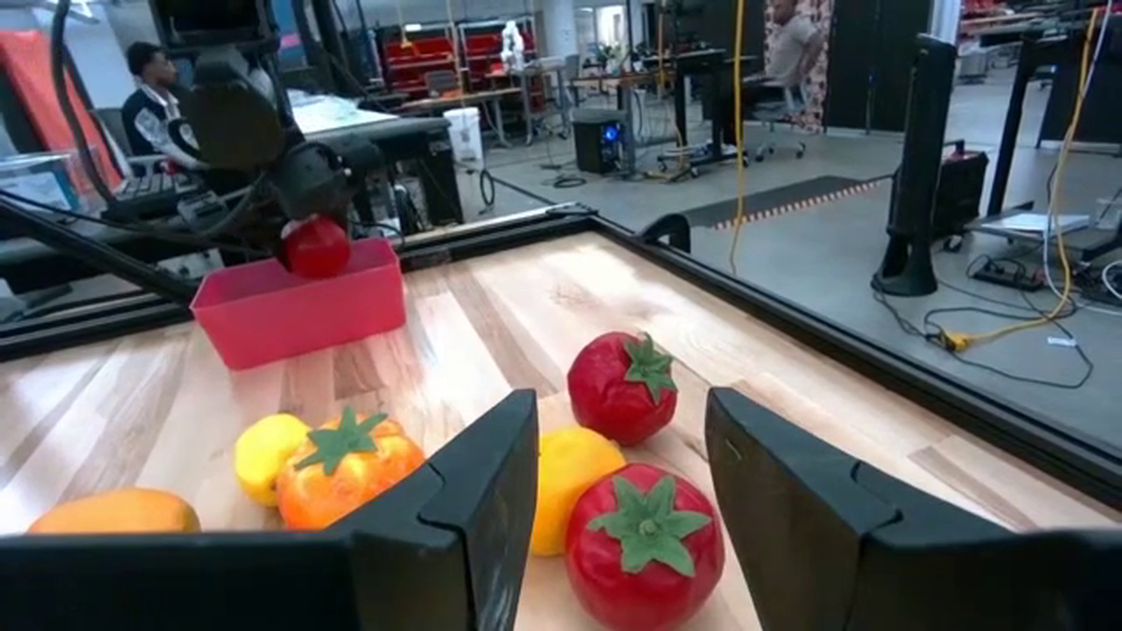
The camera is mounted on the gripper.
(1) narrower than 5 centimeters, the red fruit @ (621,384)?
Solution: No.
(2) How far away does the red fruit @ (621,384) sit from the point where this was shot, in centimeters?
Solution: Approx. 33.1 centimeters.
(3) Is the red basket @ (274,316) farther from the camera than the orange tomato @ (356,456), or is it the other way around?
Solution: The red basket.
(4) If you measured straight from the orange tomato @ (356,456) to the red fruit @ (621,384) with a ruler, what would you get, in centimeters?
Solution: Approx. 14.8 centimeters.
